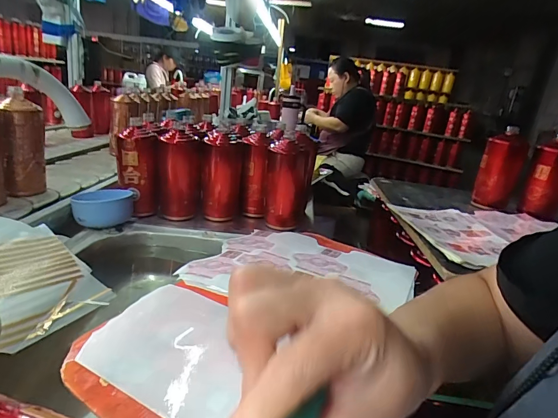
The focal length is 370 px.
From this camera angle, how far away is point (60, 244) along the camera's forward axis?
0.56 metres

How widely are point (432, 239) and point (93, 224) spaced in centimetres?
58.7

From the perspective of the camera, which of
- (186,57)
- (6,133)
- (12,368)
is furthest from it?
(186,57)

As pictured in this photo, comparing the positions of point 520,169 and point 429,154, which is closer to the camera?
point 520,169

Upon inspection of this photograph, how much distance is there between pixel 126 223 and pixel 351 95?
65.63 inches

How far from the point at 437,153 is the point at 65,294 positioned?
7.788 ft

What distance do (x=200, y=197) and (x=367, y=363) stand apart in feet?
2.12

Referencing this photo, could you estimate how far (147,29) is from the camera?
198.1 centimetres

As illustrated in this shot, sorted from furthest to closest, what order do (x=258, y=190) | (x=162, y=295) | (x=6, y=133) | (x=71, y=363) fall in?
1. (x=258, y=190)
2. (x=6, y=133)
3. (x=162, y=295)
4. (x=71, y=363)

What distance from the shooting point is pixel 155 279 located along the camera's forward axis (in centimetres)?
63.4

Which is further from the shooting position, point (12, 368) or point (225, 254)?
point (225, 254)

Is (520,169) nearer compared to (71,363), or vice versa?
(71,363)

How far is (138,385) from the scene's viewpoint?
0.33 metres

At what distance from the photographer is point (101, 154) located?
979 millimetres

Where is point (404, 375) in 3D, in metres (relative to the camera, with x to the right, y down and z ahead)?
(0.058, 0.078, 0.176)

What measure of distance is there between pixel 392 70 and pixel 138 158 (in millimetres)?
2083

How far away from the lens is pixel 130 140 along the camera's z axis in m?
0.67

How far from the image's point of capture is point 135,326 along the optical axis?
1.342ft

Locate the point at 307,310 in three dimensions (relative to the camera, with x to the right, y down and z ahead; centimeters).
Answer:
(1.3, 4.6, 17.0)

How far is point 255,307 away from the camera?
16.1cm

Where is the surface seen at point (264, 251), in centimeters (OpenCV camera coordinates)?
(-2.5, 7.3, 62.8)

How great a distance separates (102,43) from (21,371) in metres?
2.51

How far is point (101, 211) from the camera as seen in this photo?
2.105ft
